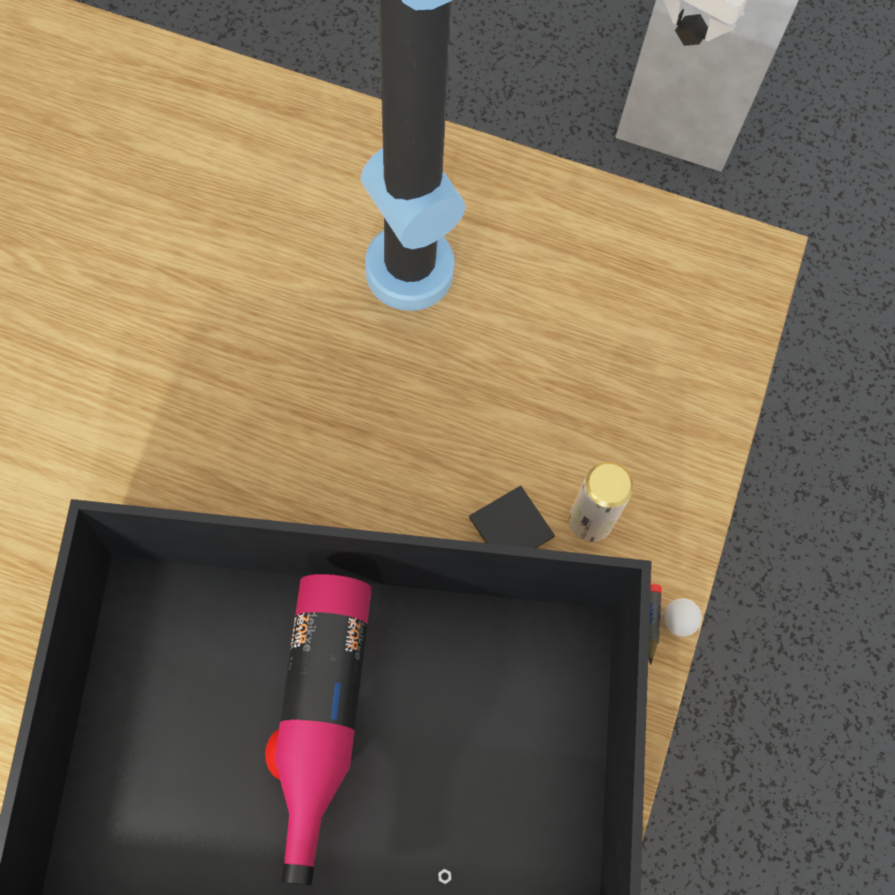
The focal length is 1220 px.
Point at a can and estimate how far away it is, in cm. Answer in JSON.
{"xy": [600, 501], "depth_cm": 131.5}
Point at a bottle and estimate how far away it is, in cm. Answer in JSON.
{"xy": [319, 708], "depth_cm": 120.9}
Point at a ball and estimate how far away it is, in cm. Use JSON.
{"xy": [682, 617], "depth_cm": 136.6}
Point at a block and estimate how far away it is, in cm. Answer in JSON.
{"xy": [691, 29], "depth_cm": 140.0}
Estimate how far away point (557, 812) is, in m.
1.318
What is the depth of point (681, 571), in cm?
142.9
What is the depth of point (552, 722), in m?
1.353
